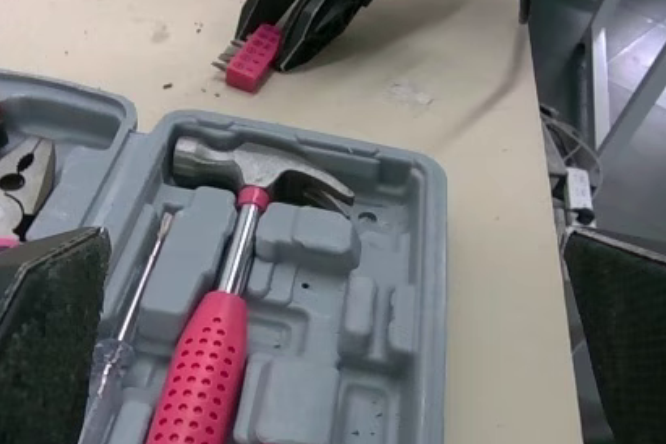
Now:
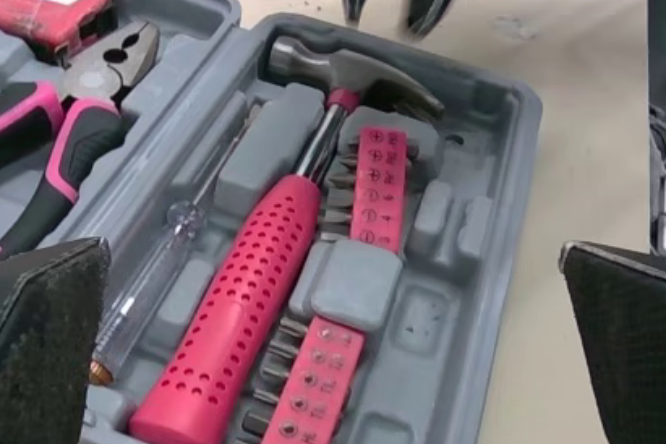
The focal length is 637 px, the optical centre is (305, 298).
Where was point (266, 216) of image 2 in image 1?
[196, 343]
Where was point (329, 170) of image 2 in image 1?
[251, 279]
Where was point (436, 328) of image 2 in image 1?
[381, 426]
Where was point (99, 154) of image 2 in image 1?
hidden
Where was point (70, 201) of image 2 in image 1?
out of view
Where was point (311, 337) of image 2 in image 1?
out of view
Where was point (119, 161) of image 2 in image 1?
hidden
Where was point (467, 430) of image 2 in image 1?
out of view
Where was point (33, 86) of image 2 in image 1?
out of view
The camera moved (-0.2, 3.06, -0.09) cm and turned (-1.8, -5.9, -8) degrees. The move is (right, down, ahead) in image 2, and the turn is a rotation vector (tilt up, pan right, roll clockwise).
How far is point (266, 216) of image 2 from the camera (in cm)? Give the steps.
Match in image 1: (196, 343)
Lens distortion: small
Without the rotation = (196, 343) rotated by (1.8, 5.9, 8) degrees = (259, 312)
Shift in y = 312 - 216 = 96 px
Pixels from centre = 312 - 298 = 14 px
Depth = (focal length * move down - pixels from centre * move ahead) / shift = (637 * 3.06 - 14 * (-0.09)) / 96 = (1949.22 - (-1.26)) / 96 = 1950.48 / 96 = 20.3 cm
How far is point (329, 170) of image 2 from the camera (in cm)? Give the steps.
Match in image 1: (251, 279)
Lens distortion: small
Without the rotation = (251, 279) rotated by (1.8, 5.9, 8) degrees = (321, 256)
Shift in y = 256 - 170 = 86 px
Pixels from centre = 256 - 298 = -42 px
Depth = (focal length * move down - pixels from centre * move ahead) / shift = (637 * 3.06 - (-42) * (-0.09)) / 86 = (1949.22 - 3.78) / 86 = 1945.44 / 86 = 22.6 cm
